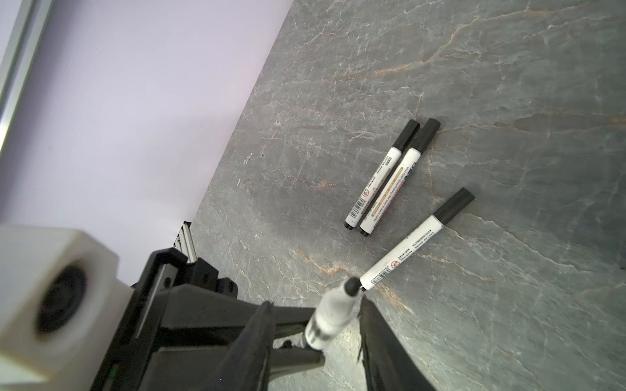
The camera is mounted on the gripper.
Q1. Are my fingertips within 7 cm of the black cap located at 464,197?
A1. no

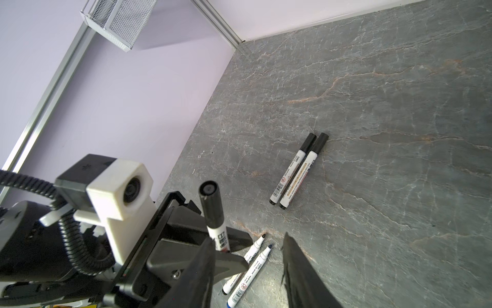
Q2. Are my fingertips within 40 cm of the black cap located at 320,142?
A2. yes

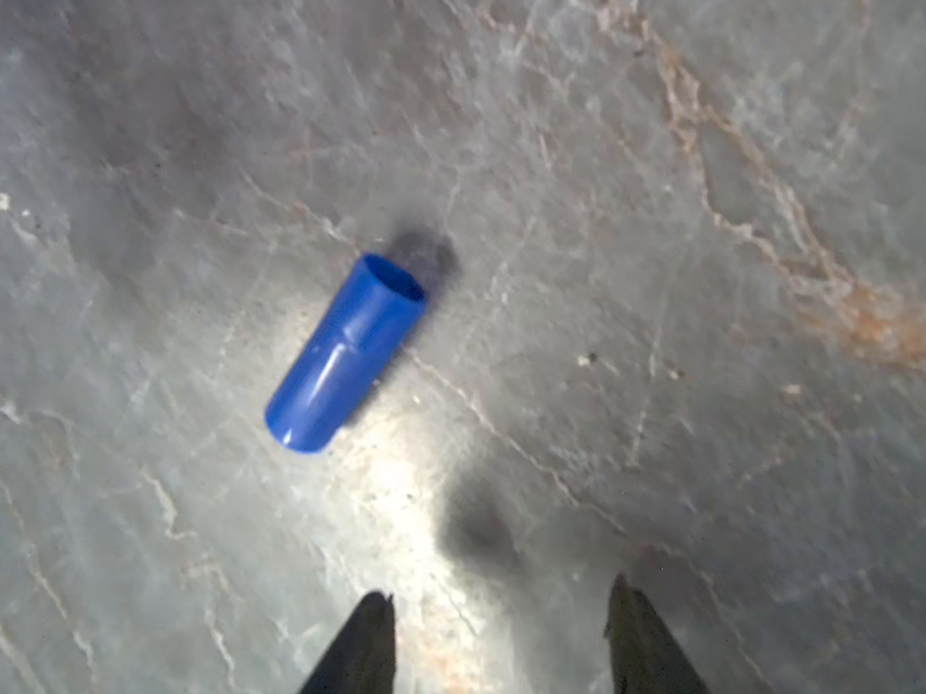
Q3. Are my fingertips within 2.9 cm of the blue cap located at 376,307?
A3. no

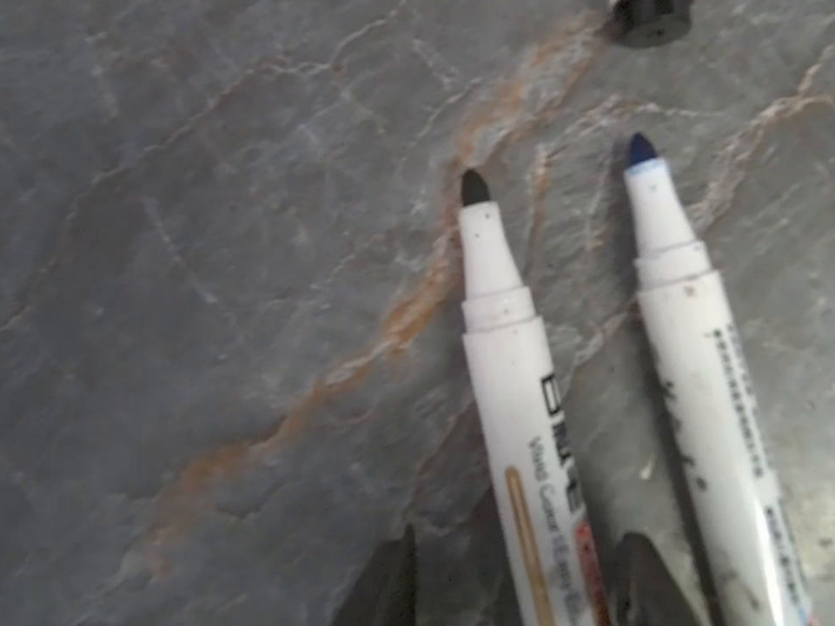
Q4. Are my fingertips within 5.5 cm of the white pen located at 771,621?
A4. yes

